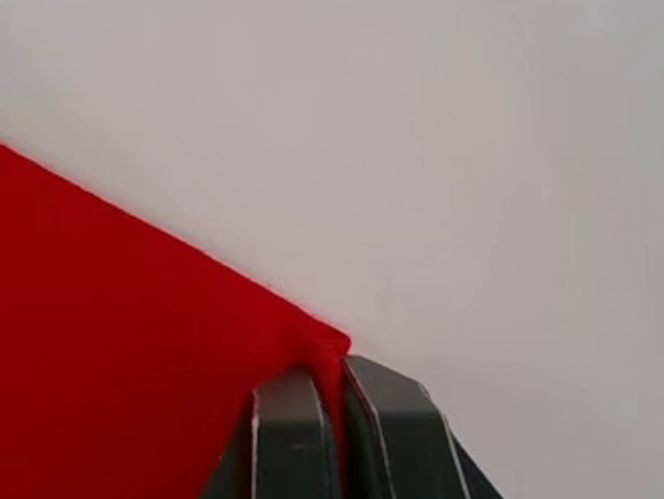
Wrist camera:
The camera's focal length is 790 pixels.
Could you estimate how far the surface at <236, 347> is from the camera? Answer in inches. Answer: 4.2 in
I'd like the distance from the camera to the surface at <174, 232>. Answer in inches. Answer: 4.3 in
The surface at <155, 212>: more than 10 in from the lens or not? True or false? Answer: false
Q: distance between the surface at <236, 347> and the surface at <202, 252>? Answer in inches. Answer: 0.6 in
